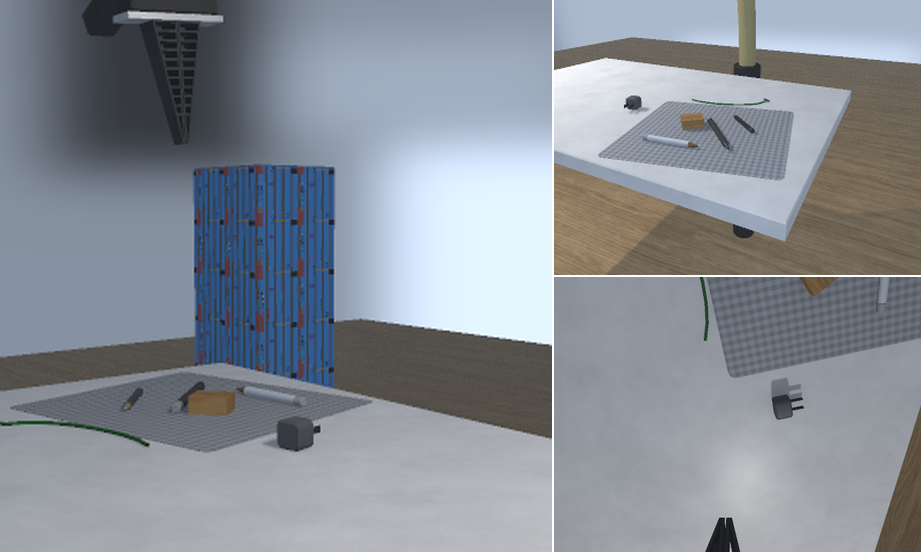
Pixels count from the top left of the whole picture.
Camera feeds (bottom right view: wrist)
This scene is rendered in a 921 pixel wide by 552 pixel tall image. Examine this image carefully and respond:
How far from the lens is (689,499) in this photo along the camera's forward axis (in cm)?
48.9

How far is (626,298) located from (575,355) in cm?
9.8

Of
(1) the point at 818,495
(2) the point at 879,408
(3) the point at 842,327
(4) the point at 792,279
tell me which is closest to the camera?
(4) the point at 792,279

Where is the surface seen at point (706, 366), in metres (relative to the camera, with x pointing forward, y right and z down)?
(0.397, -0.041, -0.062)

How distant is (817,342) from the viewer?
39.4 centimetres

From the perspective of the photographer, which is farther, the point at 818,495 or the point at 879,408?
the point at 818,495

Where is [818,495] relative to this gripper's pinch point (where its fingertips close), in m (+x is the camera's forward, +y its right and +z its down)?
(0.350, 0.141, 0.076)

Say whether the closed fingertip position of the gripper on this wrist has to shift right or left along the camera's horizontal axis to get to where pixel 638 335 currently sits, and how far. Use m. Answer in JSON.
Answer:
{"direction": "left", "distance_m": 0.116}

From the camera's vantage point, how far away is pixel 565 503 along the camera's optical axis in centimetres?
47.6

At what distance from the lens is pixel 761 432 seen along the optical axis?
0.446 metres

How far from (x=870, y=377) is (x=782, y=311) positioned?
15.6cm

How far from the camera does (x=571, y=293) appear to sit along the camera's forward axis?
349mm

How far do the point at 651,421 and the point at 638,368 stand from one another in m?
0.077

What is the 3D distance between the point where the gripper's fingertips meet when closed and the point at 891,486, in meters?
0.444

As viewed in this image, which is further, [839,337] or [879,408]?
[879,408]

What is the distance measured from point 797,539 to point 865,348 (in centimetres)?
34.9

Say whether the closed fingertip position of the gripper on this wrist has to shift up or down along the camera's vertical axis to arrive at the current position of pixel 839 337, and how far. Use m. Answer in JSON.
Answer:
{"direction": "up", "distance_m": 0.158}

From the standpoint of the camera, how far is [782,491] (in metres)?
0.497

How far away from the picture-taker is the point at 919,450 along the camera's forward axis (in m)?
1.329

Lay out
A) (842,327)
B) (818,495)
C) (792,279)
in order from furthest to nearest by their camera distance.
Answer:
(818,495) > (842,327) > (792,279)

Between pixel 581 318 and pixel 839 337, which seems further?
pixel 839 337

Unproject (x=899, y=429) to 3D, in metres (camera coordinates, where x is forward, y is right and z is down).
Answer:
(0.461, 0.244, 0.023)

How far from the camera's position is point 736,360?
39.6 centimetres

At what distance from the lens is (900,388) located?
0.431m

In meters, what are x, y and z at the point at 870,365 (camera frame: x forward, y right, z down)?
(0.413, 0.181, -0.067)

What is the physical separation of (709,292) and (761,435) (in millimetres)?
208

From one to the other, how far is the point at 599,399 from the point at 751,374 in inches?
8.07
